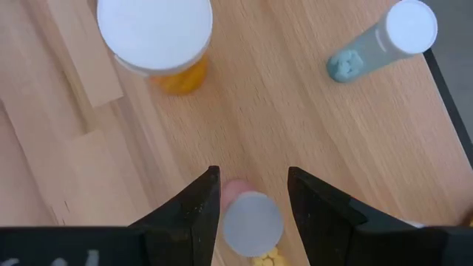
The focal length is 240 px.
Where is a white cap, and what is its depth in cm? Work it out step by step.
Position in the image: (157, 30)
Edges: (103, 37), (209, 37)
Size in pixels = 209 − 103 = 106 px
Physical size ≈ 4.0 cm
Depth = focal length × physical size / size in pixels = 240 × 4.0 / 106 = 9.1 cm
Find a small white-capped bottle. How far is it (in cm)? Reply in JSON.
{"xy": [401, 36], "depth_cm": 10.9}
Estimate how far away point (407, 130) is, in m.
0.171
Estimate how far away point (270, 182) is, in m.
0.162
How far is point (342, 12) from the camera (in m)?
0.171
